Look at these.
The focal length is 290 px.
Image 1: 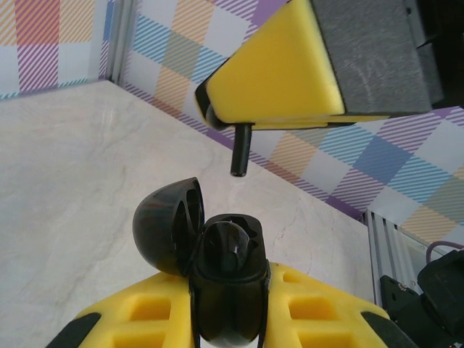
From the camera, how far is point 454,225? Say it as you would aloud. twenty-five inches
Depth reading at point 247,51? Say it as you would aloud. three inches
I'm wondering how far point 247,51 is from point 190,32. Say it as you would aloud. twenty-six inches
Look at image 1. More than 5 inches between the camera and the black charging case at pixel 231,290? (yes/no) no
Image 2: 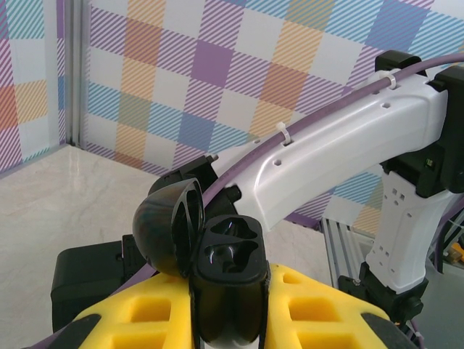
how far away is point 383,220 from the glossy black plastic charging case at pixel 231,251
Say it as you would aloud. thirteen inches
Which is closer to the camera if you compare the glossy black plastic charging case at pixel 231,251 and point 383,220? the glossy black plastic charging case at pixel 231,251
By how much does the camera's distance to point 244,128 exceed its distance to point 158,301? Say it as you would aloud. twenty-six inches
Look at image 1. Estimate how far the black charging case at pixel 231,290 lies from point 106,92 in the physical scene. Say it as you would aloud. twenty-seven inches
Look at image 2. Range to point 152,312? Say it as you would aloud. three inches
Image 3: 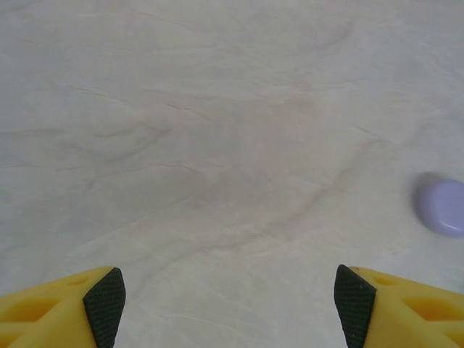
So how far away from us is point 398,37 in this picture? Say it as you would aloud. twelve inches
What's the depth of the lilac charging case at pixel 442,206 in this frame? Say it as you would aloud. nine inches
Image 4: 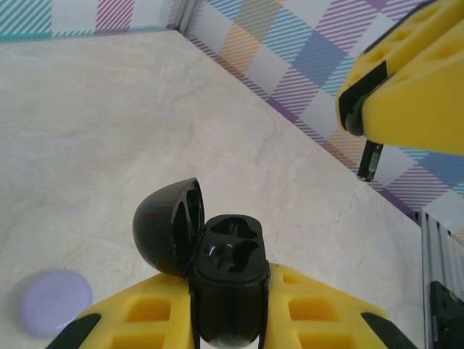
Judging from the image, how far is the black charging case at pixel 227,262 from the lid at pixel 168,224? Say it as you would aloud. one inch
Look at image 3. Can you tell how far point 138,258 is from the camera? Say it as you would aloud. nine inches
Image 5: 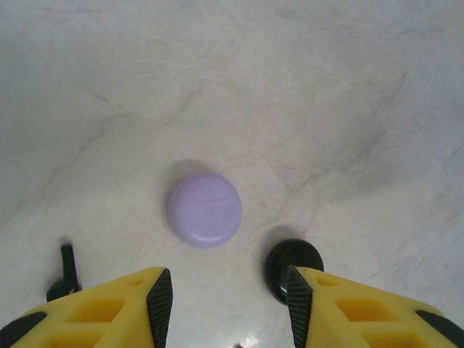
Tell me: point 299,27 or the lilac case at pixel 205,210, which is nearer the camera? the lilac case at pixel 205,210
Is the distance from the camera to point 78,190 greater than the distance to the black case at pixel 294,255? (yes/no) no
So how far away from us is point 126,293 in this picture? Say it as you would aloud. three inches
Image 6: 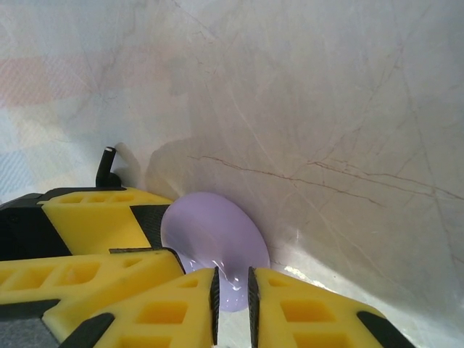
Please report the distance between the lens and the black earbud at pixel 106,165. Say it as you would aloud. six inches
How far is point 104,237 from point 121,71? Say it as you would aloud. three inches
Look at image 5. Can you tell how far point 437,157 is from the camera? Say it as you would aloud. fourteen inches
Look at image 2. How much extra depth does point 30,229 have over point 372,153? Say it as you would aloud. eleven inches
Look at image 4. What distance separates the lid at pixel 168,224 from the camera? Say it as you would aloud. three inches
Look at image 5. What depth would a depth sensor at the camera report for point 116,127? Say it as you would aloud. seven inches
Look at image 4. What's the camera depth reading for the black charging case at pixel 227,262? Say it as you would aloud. three inches
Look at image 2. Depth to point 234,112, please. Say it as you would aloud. twenty-eight inches
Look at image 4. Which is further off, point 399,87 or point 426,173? point 426,173
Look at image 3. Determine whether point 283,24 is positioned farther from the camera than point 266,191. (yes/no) yes
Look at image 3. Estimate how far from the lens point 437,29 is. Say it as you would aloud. thirteen inches
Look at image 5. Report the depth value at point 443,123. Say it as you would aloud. fifteen inches
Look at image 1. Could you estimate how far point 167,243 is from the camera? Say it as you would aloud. three inches
